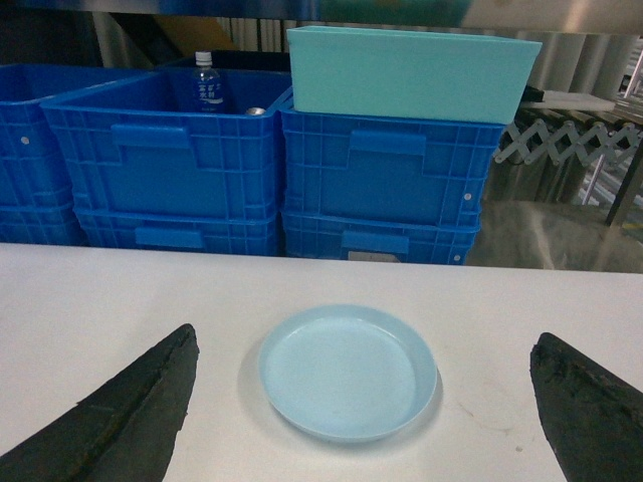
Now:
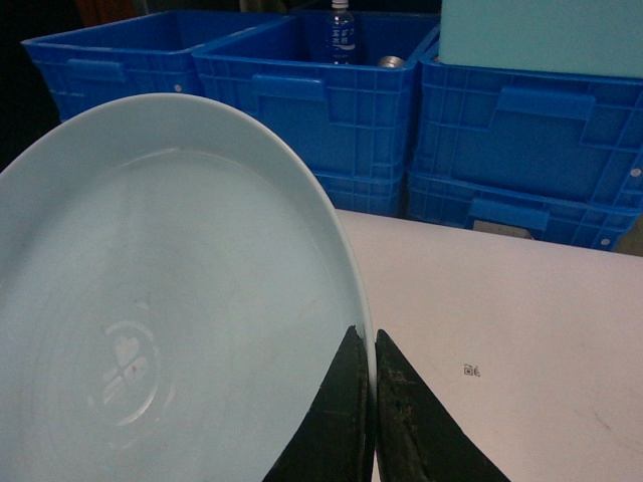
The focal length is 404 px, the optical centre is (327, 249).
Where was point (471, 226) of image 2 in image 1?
[346, 257]
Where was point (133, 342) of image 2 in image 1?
out of view
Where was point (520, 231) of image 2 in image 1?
[389, 256]
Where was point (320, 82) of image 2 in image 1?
[184, 131]
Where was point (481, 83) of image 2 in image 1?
[334, 128]
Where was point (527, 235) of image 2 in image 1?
[395, 259]
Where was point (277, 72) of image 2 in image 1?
[138, 122]
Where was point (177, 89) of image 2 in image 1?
[24, 142]
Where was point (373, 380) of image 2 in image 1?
on the gripper
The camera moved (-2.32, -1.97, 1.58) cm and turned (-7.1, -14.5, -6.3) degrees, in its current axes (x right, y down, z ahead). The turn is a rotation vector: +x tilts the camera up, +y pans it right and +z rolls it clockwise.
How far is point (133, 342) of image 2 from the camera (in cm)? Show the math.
In image 1: out of view, so can't triangulate
Depth by eye: about 13.6 cm
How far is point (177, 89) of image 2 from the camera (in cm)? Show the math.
In image 1: (24, 142)
Lens distortion: small
Corrected for the turn = (24, 142) rotated by (7.1, 14.5, 6.3) degrees = (166, 80)
Shift in x = 166 - 177 = -11 px
Pixels from centre = 166 - 327 = -161 px
Depth = (focal length * move right - pixels from centre * move ahead) / shift = (404 * (-2.32) - (-161) * 1.58) / (-11) = (-937.28 - (-254.38)) / (-11) = -682.9 / (-11) = 62.1 cm
